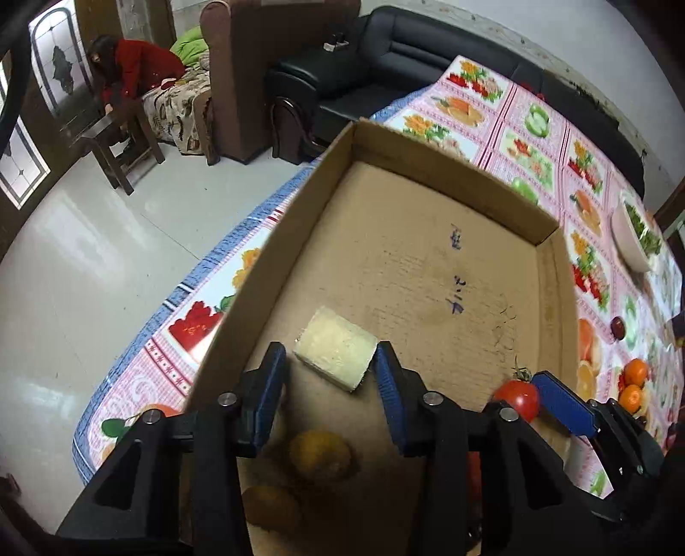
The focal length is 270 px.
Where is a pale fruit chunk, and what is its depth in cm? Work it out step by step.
Position in the image: (334, 346)
Edges: (304, 329), (367, 367)
Apparent size = sqrt((367 - 304)^2 + (367 - 329)^2) = 74 px
True size: about 3.1 cm
Distance from the camera = focal length * true size / apparent size = 270 * 3.1 / 74 = 11.3 cm
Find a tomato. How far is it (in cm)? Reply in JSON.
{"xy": [519, 394], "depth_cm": 11.4}
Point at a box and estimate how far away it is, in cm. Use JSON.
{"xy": [417, 246], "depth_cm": 17.5}
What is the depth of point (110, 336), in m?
0.848
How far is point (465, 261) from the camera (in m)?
0.174
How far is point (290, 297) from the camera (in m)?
0.151
